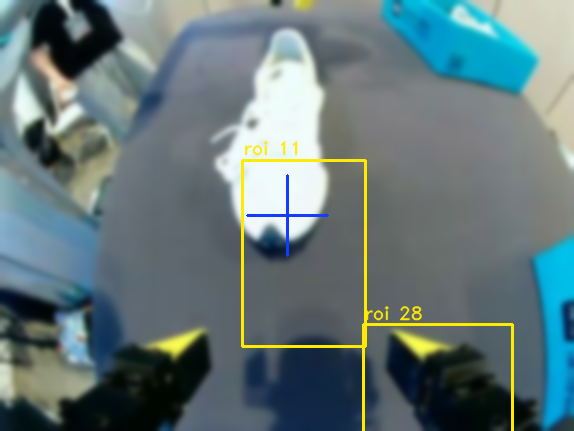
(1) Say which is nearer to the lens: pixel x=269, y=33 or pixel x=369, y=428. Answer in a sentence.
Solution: Of pixel x=269, y=33 and pixel x=369, y=428, nearest the camera position is pixel x=369, y=428.
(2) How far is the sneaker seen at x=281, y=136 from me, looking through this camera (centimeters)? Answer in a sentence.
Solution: The sneaker seen at x=281, y=136 sits 24.6 cm from the camera.
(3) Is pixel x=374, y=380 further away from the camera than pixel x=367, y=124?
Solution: No
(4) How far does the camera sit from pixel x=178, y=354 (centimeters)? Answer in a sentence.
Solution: The distance between the lens and pixel x=178, y=354 is 7.4 cm.
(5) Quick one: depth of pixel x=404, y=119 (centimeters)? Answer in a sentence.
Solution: The camera is separated from pixel x=404, y=119 by 34.5 cm.
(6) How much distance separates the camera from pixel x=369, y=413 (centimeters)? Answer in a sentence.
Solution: The camera is separated from pixel x=369, y=413 by 18.6 cm.
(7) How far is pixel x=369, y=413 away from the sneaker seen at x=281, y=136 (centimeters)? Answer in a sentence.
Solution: Between pixel x=369, y=413 and the sneaker seen at x=281, y=136, the distance is 30.1 cm.
